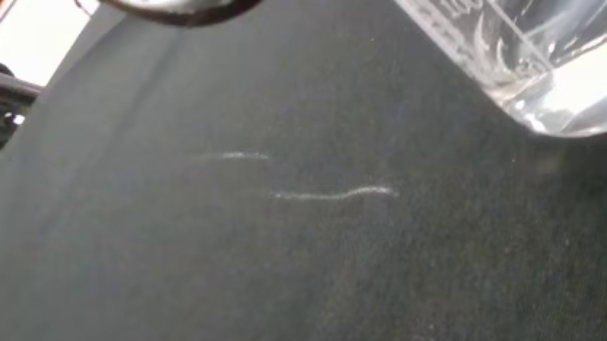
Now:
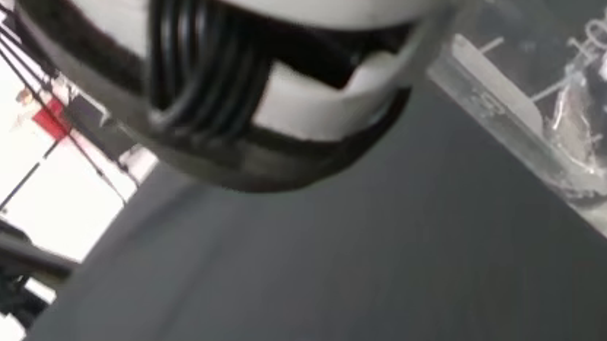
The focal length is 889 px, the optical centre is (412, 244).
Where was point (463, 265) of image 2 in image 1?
[368, 73]
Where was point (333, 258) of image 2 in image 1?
[261, 73]
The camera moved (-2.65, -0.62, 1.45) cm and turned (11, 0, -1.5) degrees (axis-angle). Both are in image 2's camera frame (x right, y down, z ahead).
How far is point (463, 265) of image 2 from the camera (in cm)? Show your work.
Same point in image 1: (368, 73)
Lens distortion: small
Corrected for the turn = (368, 73) rotated by (-11, 0, 1.5) degrees = (371, 245)
Parallax in x = 371 - 463 = -92 px
Pixels from centre = 371 - 412 = -41 px
Depth = (focal length × move right - pixels from centre × move ahead) / parallax = (889 × (-2.65) - (-41) × 1.45) / (-92) = (-2355.85 - (-59.45)) / (-92) = -2296.4 / (-92) = 25.0 cm
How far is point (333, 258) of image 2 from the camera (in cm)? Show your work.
Same point in image 1: (261, 73)
Lens distortion: small
Corrected for the turn = (261, 73) rotated by (-11, 0, 1.5) degrees = (266, 242)
Parallax in x = 266 - 333 = -67 px
Pixels from centre = 266 - 412 = -146 px
Depth = (focal length × move right - pixels from centre × move ahead) / parallax = (889 × (-2.65) - (-146) × 1.45) / (-67) = (-2355.85 - (-211.7)) / (-67) = -2144.15 / (-67) = 32.0 cm
